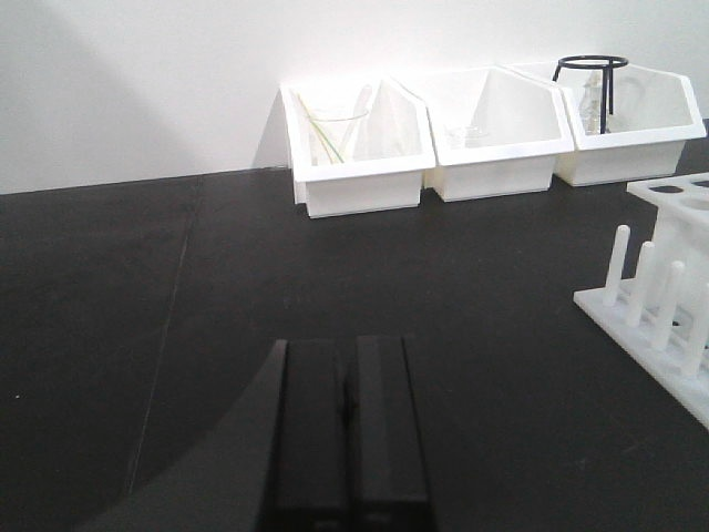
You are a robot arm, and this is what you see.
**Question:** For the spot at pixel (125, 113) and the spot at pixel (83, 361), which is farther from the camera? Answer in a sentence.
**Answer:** The spot at pixel (125, 113) is further.

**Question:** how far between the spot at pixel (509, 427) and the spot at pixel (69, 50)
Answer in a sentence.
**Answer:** It comes to 678 mm.

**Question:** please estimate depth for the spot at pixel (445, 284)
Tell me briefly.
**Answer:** 478 mm from the camera.

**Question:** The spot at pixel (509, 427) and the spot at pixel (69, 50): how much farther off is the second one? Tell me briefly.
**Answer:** 367 mm behind.

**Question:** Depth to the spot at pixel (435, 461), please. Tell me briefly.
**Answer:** Close to 79 mm.

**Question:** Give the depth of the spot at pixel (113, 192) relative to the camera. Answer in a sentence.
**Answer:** The depth is 742 mm.

